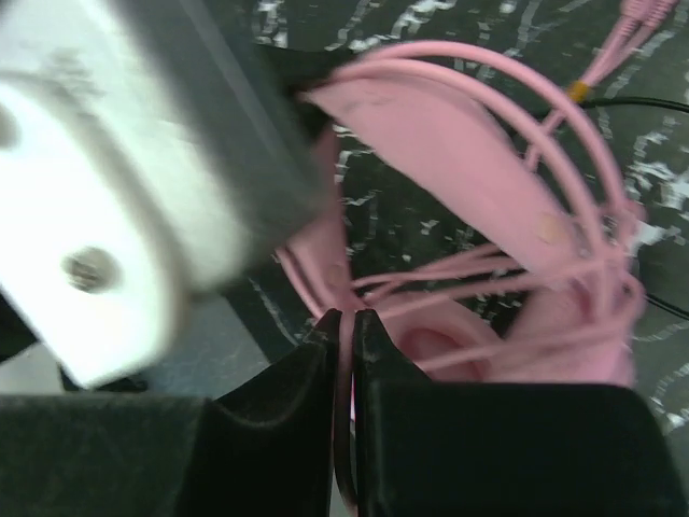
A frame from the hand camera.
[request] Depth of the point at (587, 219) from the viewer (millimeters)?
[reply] 159 mm
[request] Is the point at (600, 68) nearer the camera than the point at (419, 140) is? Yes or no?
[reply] no
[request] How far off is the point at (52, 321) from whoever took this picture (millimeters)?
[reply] 64 mm
